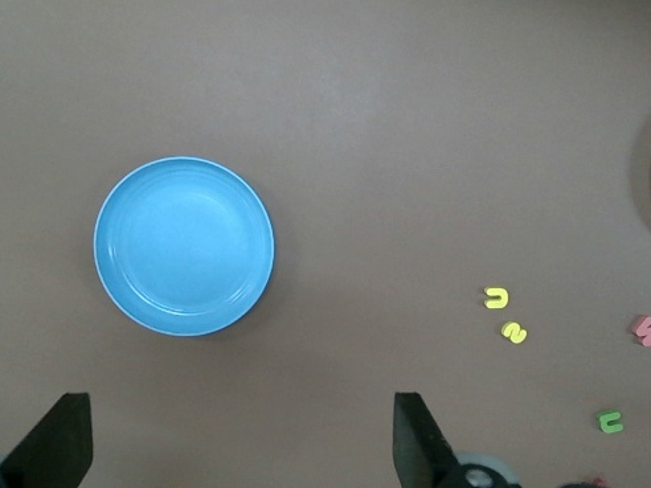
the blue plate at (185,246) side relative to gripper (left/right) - left
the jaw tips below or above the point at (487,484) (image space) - above
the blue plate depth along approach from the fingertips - 41.5cm
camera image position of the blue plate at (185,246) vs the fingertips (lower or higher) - higher
